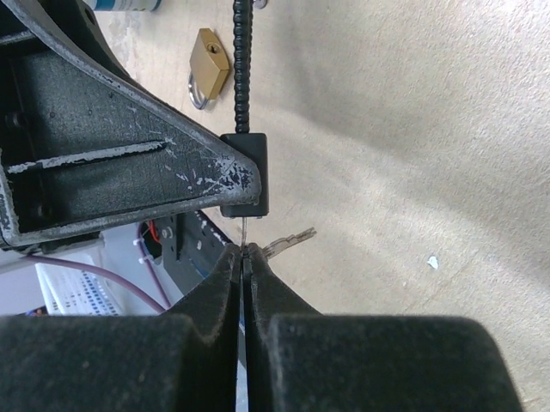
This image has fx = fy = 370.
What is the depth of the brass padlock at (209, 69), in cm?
24.5
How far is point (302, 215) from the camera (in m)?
0.23
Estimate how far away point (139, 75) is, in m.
0.39
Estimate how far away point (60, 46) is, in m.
0.11
